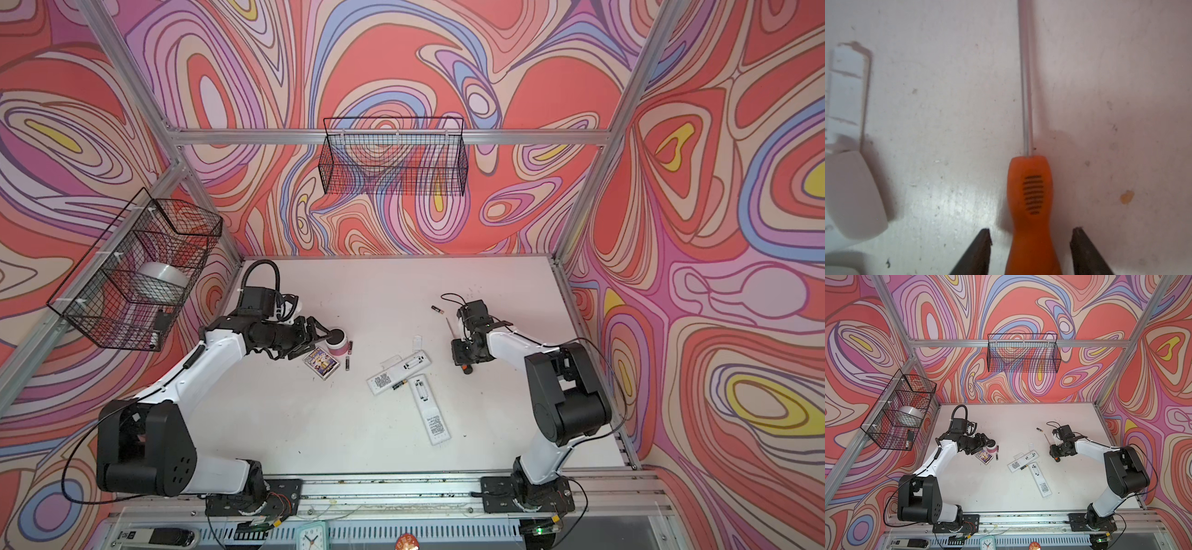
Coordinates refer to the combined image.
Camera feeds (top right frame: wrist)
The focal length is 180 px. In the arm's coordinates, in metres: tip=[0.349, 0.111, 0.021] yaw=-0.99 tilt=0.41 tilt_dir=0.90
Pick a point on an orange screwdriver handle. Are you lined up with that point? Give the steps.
Orange screwdriver handle: pixel (1030, 197)
Spot straight below the gripper: (1029, 238)
Gap right in the image ≈ 0.001 m
Gap up in the image ≈ 0.024 m
Image right, in the arm's axes = (cos(yaw), sin(yaw)) = (cos(-0.99), sin(-0.99)) = (0.549, -0.836)
Image up, in the arm's axes = (-sin(yaw), cos(yaw)) = (0.836, 0.549)
Move = gap right × image right + gap up × image up = 0.001 × (0.549, -0.836) + 0.024 × (0.836, 0.549) = (0.021, 0.012) m
Goal = tip + move = (0.349, 0.111) + (0.021, 0.012) = (0.370, 0.123) m
Distance to move = √(0.021² + 0.012²) = 0.024 m
Lined up (within 0.02 m)? 0.024 ≥ 0.02, so no
